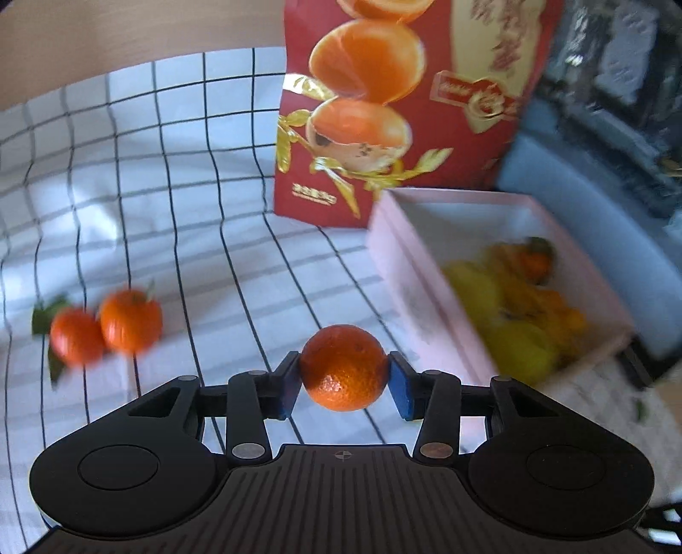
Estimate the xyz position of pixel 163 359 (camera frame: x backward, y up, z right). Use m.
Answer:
(-0.197, -0.056, -0.126)

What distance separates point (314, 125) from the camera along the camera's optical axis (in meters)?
0.241

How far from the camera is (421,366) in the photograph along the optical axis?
22.5 centimetres

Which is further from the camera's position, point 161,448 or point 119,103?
point 119,103

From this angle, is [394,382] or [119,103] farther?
[119,103]

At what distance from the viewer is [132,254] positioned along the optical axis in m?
0.230

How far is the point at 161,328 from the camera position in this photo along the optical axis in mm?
199

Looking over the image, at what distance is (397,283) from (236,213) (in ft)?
0.536

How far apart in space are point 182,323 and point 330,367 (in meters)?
0.146

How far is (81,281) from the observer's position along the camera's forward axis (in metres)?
0.205

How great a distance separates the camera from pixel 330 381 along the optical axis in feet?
0.420

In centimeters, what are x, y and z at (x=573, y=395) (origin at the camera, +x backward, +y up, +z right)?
(-22.1, -10.4, 21.1)

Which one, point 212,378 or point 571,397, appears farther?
point 571,397

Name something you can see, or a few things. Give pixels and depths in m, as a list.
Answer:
- pink box [409,264]: 0.230 m
- bench [170,191]: 0.245 m
- mandarin [345,366]: 0.128 m
- red printed bag [383,106]: 0.226 m

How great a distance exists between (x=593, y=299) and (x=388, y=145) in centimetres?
25.1

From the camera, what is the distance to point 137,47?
17.7 centimetres

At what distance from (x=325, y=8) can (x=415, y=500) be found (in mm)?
266

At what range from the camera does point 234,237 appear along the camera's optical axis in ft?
0.944
